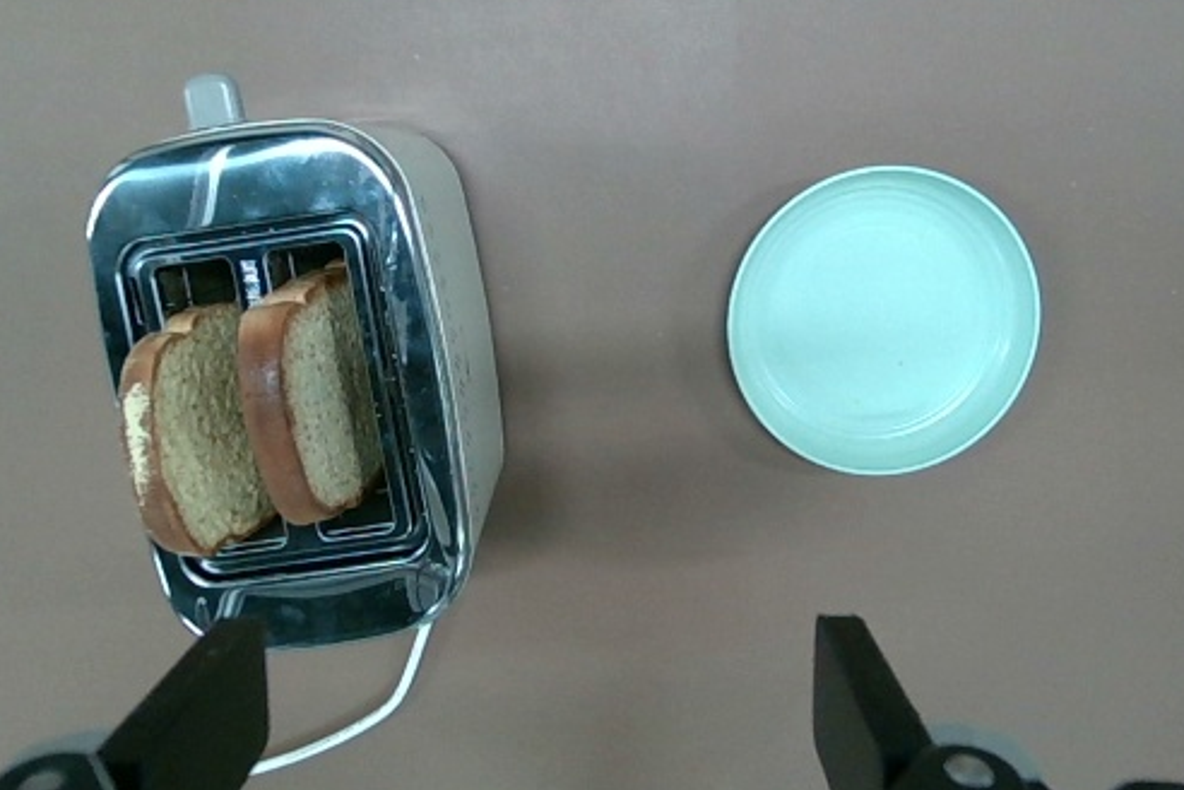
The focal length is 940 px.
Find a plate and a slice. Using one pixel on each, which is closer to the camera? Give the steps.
Plate: at (886, 295), depth ≈ 60.2 cm
Slice: at (309, 405), depth ≈ 40.5 cm
Comparison: 40.5 < 60.2
Answer: slice
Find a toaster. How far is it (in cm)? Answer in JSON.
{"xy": [239, 205], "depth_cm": 41.3}
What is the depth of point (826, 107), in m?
0.589
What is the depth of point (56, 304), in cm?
60.6
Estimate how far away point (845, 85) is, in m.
0.587
